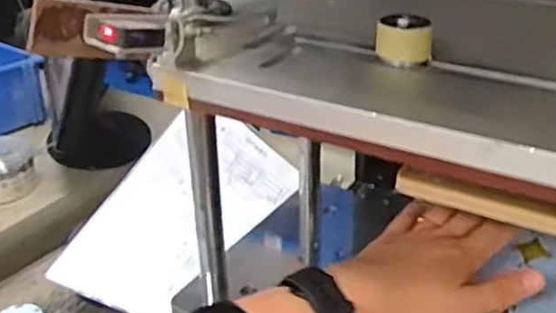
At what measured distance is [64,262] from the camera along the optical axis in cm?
68.1

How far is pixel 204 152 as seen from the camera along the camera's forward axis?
1.797ft

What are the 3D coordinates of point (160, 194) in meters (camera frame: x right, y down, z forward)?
(-0.132, 0.042, 0.747)

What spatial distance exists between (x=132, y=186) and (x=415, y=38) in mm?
450

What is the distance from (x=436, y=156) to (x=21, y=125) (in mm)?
980

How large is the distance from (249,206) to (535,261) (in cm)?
36.4

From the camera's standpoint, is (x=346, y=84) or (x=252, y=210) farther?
(x=252, y=210)

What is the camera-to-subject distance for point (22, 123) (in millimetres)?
1151

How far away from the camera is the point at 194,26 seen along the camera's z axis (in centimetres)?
39.0

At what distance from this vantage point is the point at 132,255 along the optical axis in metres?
0.708

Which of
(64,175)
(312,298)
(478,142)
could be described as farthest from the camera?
(64,175)

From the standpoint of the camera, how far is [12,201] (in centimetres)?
94.0

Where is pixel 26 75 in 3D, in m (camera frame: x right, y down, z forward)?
(-0.425, -0.139, 1.128)

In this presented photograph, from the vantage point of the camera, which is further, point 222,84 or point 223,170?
point 223,170

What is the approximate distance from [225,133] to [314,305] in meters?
0.490

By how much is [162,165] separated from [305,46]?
1.233 ft

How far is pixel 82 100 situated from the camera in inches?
35.10

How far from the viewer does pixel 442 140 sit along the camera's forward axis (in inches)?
12.40

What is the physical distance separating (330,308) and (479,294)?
0.100 m

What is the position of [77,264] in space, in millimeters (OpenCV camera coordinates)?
(-203, 109, 685)

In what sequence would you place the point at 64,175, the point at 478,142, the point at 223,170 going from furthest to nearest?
the point at 64,175 → the point at 223,170 → the point at 478,142

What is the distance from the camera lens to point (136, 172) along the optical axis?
76.7 centimetres
